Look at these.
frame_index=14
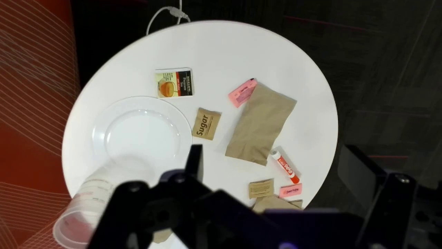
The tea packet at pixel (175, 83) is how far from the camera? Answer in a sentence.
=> The tea packet at pixel (175, 83) lies at roughly 468 millimeters from the camera.
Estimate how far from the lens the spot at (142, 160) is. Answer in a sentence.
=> The estimated depth of the spot at (142, 160) from the camera is 521 millimeters.
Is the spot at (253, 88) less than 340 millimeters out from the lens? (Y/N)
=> N
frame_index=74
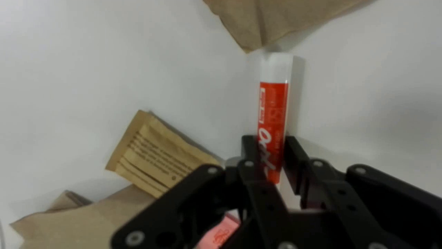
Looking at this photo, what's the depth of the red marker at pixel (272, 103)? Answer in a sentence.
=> From the look of it, the red marker at pixel (272, 103) is 151 millimeters from the camera.
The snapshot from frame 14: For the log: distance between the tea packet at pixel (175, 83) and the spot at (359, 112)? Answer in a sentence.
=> The distance separating the tea packet at pixel (175, 83) and the spot at (359, 112) is roughly 1441 millimeters.
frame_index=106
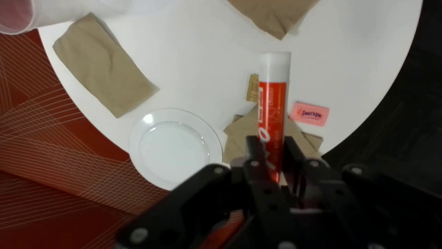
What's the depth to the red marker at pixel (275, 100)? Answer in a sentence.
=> The distance between the camera and the red marker at pixel (275, 100) comes out to 144 millimeters.
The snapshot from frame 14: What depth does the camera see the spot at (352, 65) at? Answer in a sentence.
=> The camera sees the spot at (352, 65) at a depth of 1409 millimeters.
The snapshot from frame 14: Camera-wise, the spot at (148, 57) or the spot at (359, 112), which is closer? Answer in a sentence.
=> For the spot at (148, 57) versus the spot at (359, 112), closer to the camera is the spot at (148, 57).
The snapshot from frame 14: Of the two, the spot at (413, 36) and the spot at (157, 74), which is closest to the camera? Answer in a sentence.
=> From the camera's viewpoint, the closer of the spot at (413, 36) and the spot at (157, 74) is the spot at (157, 74).
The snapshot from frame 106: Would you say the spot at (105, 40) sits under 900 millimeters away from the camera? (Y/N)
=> Y
